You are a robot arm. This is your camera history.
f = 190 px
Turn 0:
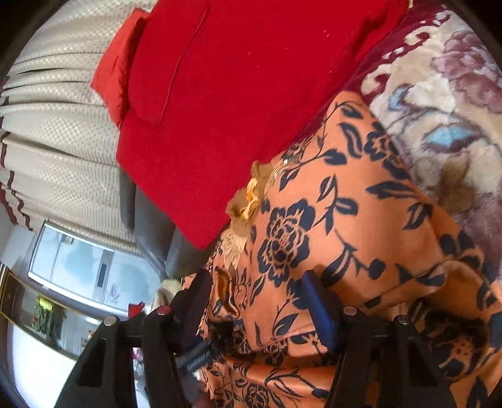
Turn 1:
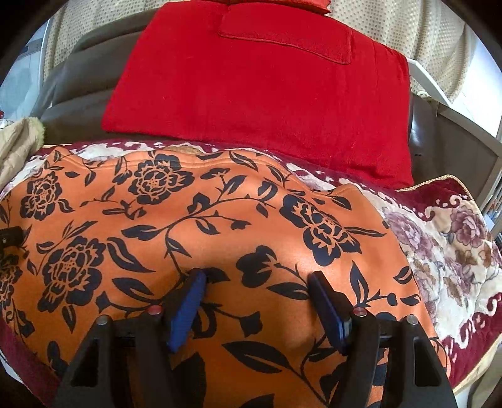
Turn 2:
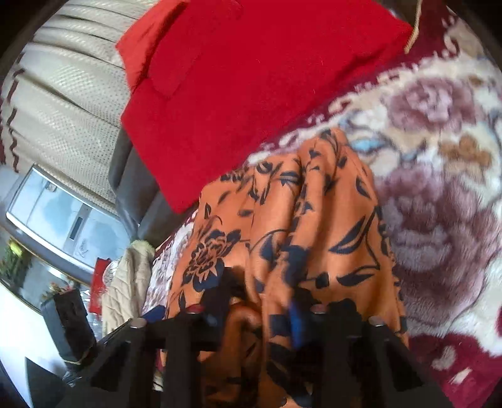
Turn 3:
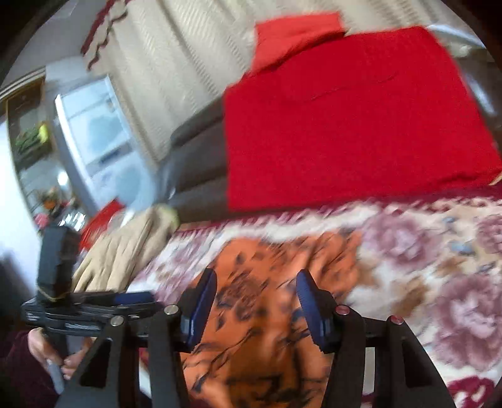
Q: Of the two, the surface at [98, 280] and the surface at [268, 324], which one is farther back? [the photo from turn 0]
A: the surface at [98, 280]
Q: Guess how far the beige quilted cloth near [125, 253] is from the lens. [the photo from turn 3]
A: ~50.5 cm
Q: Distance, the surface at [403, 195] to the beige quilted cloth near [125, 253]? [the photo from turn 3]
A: ~75.9 cm
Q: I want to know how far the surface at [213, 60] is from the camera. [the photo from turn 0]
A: ~26.4 cm
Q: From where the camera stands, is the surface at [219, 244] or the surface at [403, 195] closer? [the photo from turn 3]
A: the surface at [403, 195]
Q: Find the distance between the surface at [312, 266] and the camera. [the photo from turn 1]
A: ~11.4 cm
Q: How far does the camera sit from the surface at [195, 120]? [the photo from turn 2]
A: ~43.6 cm
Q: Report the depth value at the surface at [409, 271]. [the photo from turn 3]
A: ~17.0 cm
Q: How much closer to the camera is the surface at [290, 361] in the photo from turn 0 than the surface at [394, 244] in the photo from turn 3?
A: 10.4 cm
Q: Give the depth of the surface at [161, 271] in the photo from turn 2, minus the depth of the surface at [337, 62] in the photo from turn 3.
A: 20.6 cm
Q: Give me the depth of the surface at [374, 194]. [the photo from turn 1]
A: ~32.3 cm
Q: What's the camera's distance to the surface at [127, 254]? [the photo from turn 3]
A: ~50.8 cm
